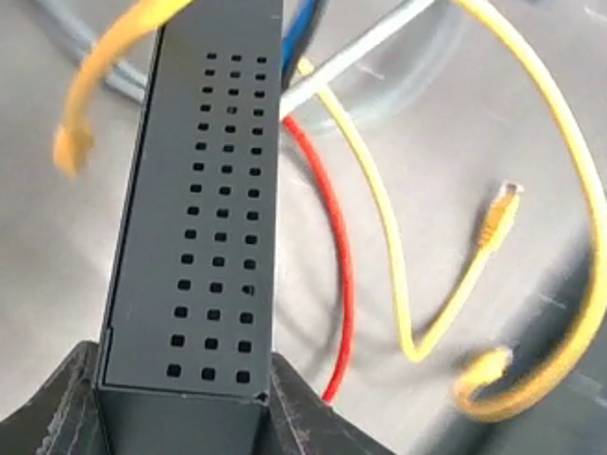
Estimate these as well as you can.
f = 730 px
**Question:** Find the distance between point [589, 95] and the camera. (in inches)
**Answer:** 20.7 in

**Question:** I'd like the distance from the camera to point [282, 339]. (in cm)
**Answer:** 41.6 cm

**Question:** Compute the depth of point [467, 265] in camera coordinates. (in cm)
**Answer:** 47.7 cm

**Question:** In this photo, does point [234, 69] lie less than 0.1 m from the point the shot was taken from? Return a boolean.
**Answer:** false

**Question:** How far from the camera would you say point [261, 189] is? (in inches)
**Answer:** 5.0 in

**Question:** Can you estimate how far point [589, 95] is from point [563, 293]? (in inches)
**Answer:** 5.3 in

